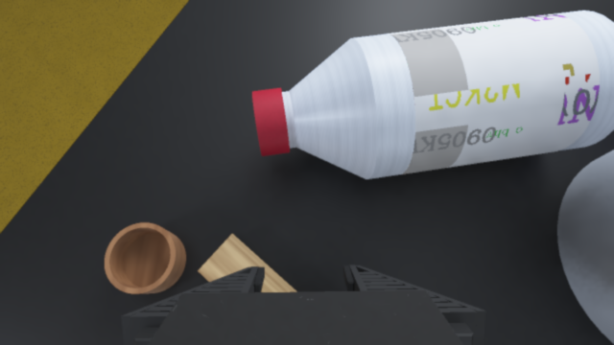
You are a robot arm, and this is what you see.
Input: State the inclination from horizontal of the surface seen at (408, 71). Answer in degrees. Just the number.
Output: 4
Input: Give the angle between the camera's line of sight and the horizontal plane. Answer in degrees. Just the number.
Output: 72
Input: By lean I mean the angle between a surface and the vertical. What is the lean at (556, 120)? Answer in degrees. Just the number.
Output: 36
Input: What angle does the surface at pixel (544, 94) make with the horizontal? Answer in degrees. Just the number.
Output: 32
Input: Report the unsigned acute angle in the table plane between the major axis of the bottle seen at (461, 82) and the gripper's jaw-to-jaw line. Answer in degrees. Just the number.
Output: 8
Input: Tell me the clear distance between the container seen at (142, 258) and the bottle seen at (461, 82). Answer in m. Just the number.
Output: 0.06
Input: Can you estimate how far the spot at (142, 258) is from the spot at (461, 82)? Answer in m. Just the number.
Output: 0.16
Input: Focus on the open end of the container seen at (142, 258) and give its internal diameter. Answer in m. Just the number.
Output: 0.03
